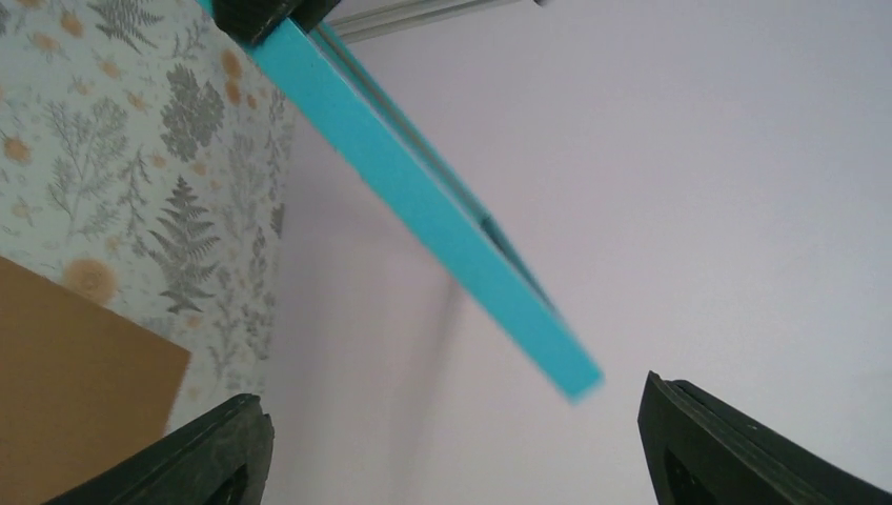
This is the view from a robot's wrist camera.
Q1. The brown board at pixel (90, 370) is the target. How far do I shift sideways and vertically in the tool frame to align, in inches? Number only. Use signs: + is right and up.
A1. (-12.6, -7.3)

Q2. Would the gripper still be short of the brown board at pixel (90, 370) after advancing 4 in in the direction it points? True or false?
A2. True

